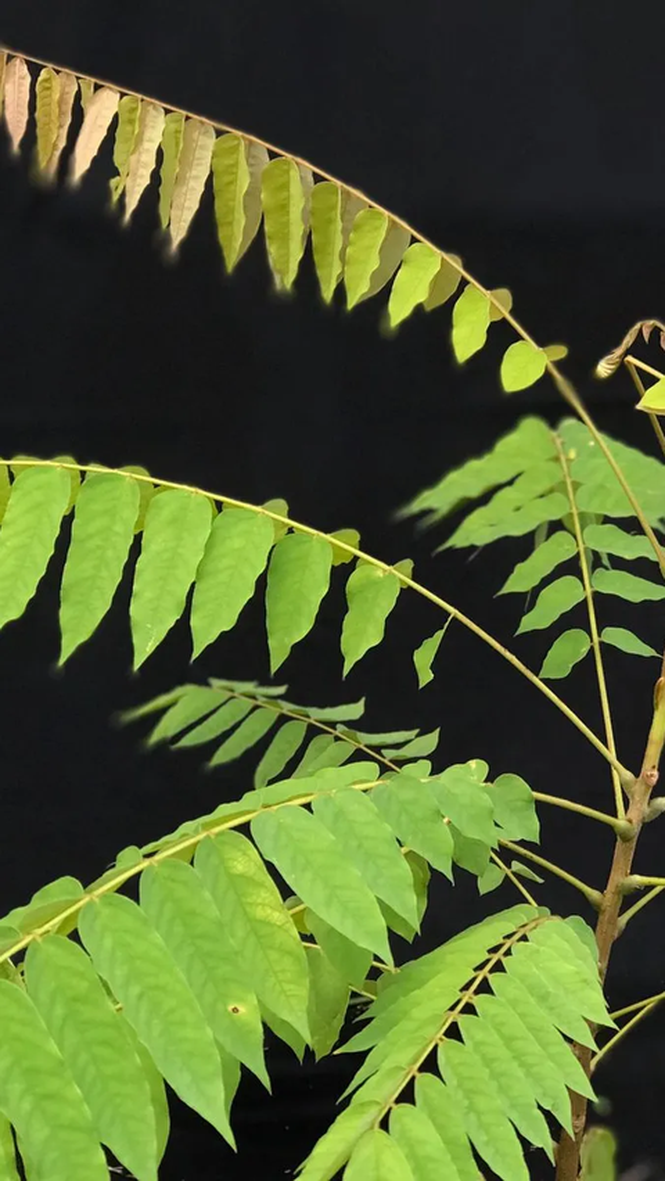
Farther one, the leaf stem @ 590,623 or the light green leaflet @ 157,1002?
the leaf stem
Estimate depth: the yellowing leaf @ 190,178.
around 0.553 meters
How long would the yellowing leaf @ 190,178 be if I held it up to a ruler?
around 0.049 meters
